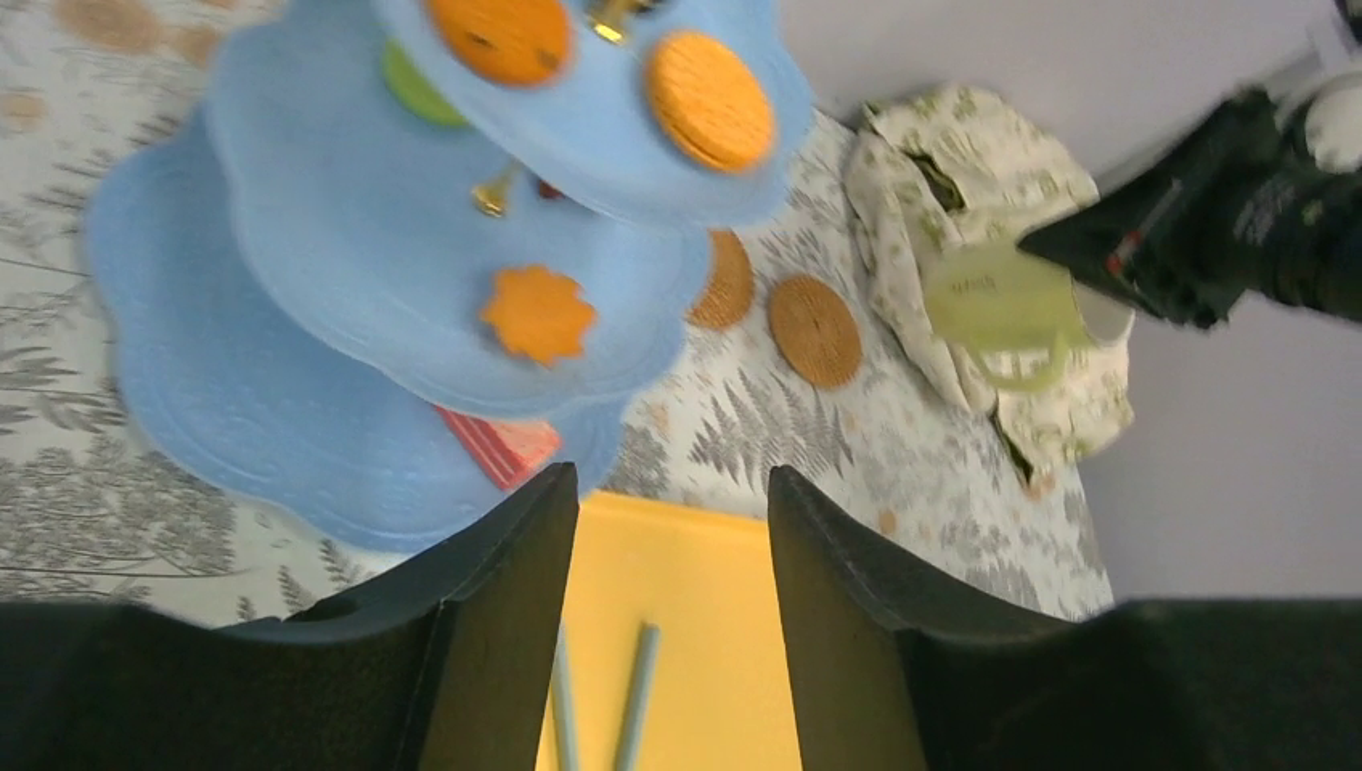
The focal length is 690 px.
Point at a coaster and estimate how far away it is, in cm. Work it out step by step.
Location: (815, 333)
Edge pixels: (789, 278), (842, 385)
Size in the image = sqrt((842 - 789)^2 + (385 - 278)^2) = 119 px
Physical size ≈ 9.5 cm
Distance from the camera = focal length * physical size / size in the image = 690 * 9.5 / 119 = 55.1 cm
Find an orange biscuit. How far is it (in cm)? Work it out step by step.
Location: (508, 39)
Edge pixels: (445, 43), (570, 43)
Size in the image = 570 - 445 = 125 px
Physical size ≈ 3.5 cm
Distance from the camera = focal length * physical size / size in the image = 690 * 3.5 / 125 = 19.3 cm
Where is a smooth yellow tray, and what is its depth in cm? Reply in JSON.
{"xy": [668, 561], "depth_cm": 39.4}
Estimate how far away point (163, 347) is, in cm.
27.9
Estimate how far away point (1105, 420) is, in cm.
71.0
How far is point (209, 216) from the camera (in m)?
0.311
